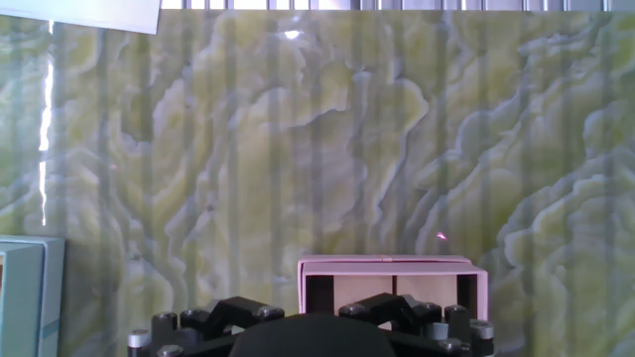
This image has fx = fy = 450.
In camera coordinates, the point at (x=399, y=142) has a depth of 41.8 centimeters.
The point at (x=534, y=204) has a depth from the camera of 42.1 centimeters.
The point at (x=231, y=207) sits 41.4 centimeters from the camera.
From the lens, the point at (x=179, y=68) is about 41.4 centimeters away.
